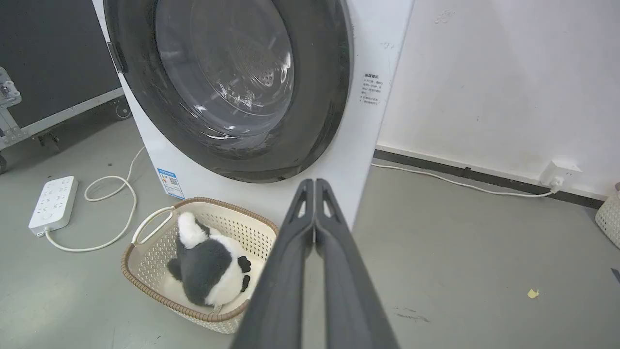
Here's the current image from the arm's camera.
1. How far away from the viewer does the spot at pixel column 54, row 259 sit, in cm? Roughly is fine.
61 cm
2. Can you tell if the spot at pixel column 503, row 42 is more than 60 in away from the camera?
no
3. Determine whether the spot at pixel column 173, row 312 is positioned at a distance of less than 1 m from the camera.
yes
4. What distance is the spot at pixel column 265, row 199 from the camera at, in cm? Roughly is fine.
62 cm
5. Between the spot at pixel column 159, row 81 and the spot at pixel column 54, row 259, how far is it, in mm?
581 mm
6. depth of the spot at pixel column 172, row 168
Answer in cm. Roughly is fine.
68 cm
